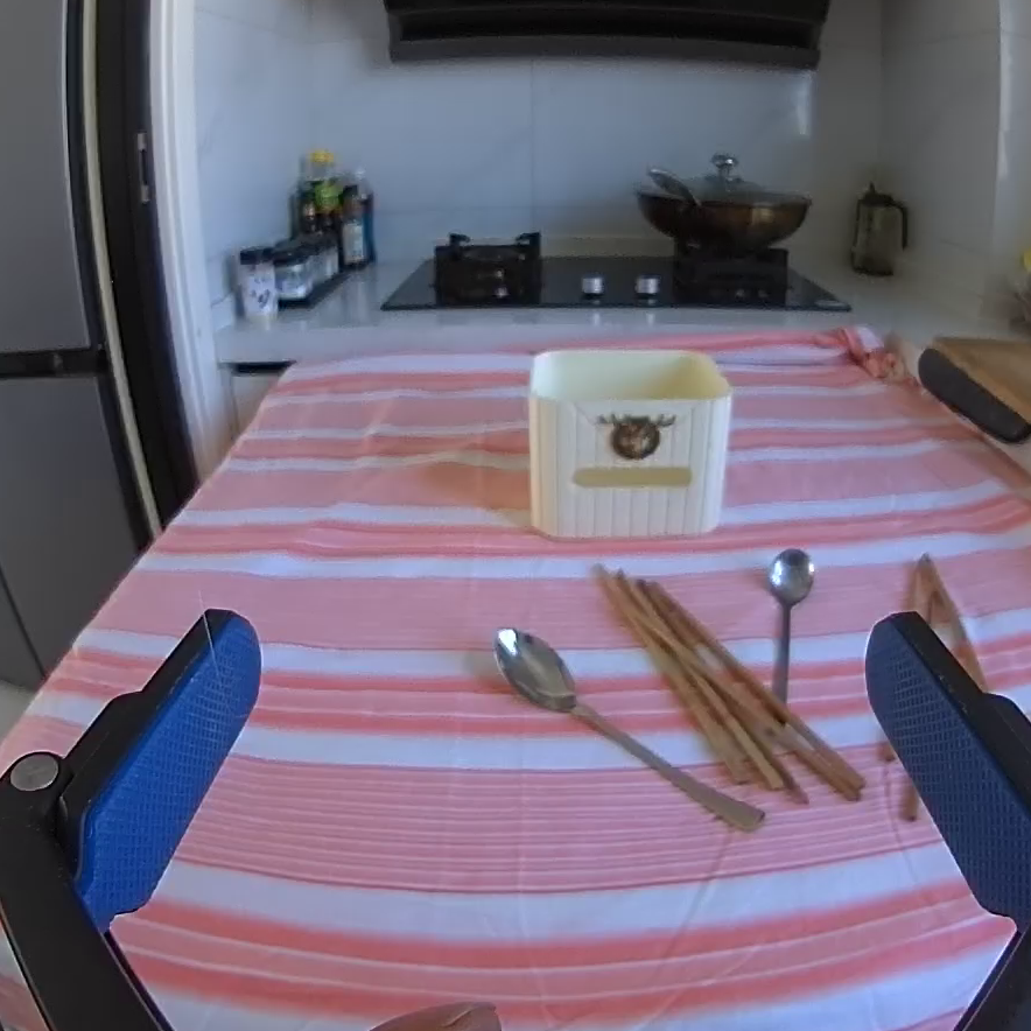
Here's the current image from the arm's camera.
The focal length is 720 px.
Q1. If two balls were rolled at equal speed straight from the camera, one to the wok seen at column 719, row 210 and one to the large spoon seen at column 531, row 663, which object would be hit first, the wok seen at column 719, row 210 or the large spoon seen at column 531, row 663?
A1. The large spoon.

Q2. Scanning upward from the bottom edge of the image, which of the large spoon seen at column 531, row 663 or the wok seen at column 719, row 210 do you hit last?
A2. The wok.

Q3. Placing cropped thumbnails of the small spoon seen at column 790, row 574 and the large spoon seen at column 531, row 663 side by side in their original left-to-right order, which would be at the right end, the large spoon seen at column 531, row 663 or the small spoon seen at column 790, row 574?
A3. The small spoon.

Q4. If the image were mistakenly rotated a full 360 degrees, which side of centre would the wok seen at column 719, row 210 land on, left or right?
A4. Right.

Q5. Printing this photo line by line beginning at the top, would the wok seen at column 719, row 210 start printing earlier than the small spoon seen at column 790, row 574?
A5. Yes.

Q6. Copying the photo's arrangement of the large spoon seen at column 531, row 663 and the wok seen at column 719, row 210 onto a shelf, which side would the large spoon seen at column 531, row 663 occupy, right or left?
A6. Left.

